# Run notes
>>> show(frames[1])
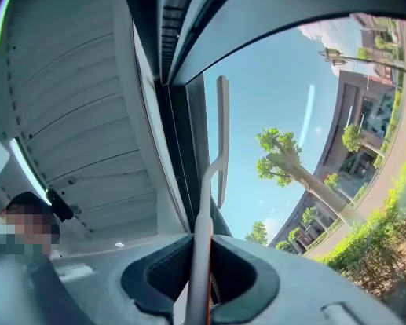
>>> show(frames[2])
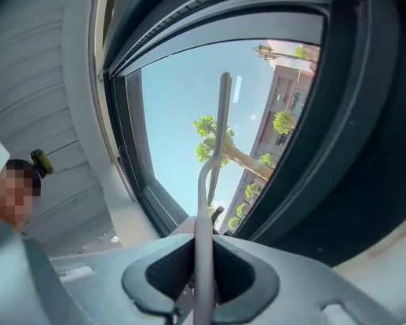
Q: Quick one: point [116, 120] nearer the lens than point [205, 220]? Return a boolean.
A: false
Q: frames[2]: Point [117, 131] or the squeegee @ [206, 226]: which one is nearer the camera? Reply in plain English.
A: From the camera's viewpoint, the closer of point [117, 131] and the squeegee @ [206, 226] is the squeegee @ [206, 226].
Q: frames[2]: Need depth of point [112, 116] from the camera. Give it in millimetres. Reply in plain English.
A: As far as I can tell, point [112, 116] is 502 mm from the camera.
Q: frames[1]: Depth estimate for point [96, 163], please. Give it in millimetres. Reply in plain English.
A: Seen from the camera, point [96, 163] lies at a depth of 1236 mm.
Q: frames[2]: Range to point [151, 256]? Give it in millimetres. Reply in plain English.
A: From the lens, point [151, 256] is about 56 mm away.
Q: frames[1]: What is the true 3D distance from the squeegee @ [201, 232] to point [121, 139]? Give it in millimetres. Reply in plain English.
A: The squeegee @ [201, 232] and point [121, 139] sit about 1528 mm from each other.
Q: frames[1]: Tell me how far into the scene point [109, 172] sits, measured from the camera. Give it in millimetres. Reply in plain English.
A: The distance between the lens and point [109, 172] is 1343 mm.
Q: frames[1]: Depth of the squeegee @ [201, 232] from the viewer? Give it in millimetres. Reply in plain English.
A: The squeegee @ [201, 232] sits 93 mm from the camera.
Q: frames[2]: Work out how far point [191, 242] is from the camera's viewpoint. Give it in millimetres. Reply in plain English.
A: Point [191, 242] sits 83 mm from the camera.
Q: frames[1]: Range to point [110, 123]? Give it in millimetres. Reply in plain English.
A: The distance between the camera and point [110, 123] comes out to 1133 mm.
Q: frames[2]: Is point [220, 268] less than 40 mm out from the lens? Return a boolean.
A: false
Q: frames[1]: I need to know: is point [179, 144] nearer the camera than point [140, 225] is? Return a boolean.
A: true
